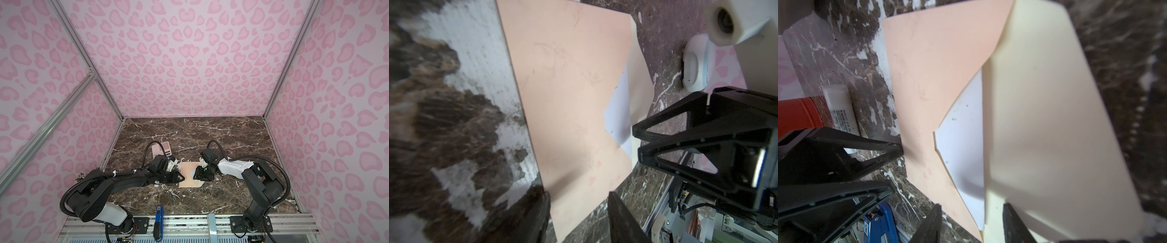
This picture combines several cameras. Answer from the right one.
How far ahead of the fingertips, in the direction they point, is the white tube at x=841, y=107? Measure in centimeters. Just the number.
11.7
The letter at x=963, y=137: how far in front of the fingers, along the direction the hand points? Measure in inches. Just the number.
0.9
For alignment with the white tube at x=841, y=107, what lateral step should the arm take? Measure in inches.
left 7.0
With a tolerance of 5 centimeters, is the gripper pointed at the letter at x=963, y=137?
Yep.
